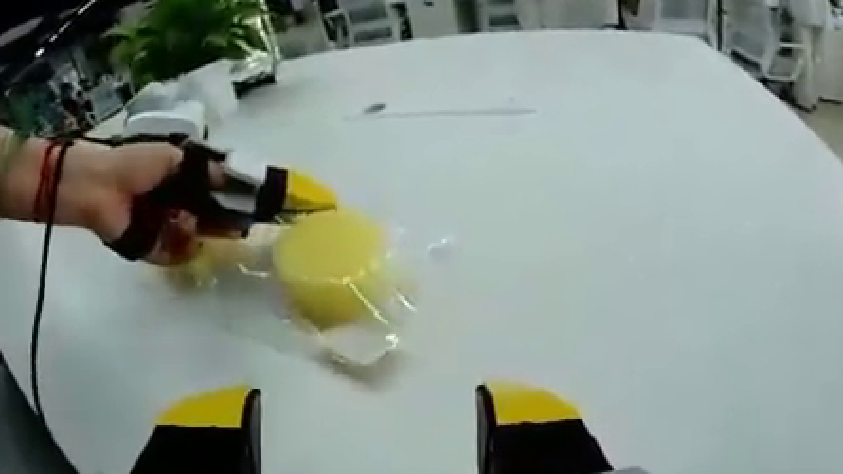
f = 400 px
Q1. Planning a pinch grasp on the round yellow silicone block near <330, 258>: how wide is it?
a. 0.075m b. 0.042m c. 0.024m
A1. a.

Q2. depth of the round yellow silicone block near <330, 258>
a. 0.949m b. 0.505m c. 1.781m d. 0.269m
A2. d.

